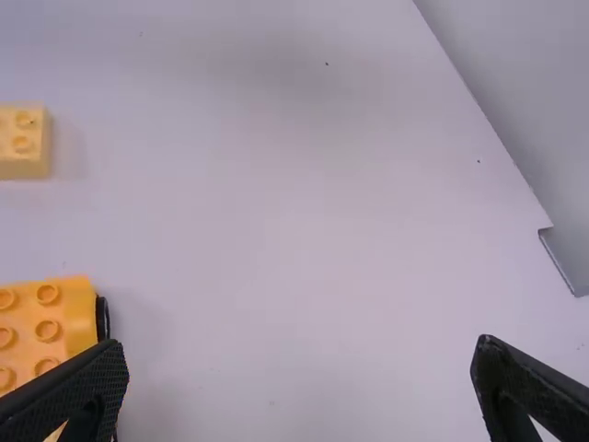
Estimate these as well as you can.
What distance is the block seen at x=23, y=142 from the camera at in metres? Answer: 0.188 metres
The block seen at x=23, y=142 is how far from point x=259, y=386 in metres? Answer: 0.179 metres
Which has the larger distance to the camera, point x=40, y=278 or point x=537, y=317? Answer: Point x=537, y=317
Is it the case that point x=477, y=301 lies farther from the camera than point x=469, y=157? Answer: Nope
